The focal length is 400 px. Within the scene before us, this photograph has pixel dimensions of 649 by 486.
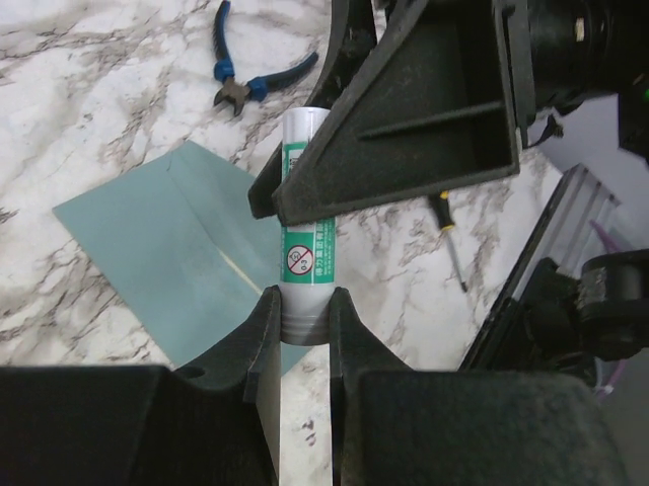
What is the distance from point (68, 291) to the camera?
297 mm

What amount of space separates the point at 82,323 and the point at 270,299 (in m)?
0.24

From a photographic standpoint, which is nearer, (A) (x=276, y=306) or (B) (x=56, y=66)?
(A) (x=276, y=306)

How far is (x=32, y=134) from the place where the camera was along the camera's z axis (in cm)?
32.5

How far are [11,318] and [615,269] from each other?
0.49 m

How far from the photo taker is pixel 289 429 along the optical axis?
3.62 inches

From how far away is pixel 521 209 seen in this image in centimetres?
53.6

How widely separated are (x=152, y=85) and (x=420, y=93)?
33.6 centimetres

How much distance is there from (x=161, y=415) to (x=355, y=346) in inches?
2.41

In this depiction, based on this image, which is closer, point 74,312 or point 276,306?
point 276,306

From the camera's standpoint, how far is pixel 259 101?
0.42 meters

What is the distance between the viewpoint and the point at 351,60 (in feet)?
0.58

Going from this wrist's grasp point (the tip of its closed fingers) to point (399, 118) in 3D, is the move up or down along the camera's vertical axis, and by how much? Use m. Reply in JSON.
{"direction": "up", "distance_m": 0.063}

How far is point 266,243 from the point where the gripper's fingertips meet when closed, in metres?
0.22

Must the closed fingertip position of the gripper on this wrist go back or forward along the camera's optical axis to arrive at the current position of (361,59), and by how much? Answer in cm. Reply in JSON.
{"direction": "forward", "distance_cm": 3.1}

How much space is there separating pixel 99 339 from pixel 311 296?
236 millimetres

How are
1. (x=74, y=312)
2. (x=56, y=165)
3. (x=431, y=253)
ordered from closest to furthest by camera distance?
(x=74, y=312) → (x=56, y=165) → (x=431, y=253)

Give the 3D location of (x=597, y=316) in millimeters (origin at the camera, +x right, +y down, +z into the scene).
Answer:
(239, 61, 348)

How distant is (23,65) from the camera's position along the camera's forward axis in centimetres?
34.2

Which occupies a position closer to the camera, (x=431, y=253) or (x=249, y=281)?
(x=249, y=281)

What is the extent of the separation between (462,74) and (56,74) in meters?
0.37

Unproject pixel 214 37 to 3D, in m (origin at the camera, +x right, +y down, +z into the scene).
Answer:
(-0.124, -0.230, 0.431)

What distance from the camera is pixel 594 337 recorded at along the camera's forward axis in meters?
0.36

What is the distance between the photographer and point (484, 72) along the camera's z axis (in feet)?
0.44

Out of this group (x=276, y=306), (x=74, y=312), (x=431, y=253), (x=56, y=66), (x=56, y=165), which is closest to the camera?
(x=276, y=306)

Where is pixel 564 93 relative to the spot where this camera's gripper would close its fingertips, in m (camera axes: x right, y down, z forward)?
(0.115, -0.089, 0.031)

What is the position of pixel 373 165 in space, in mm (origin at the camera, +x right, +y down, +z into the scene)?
(15, -28, 134)
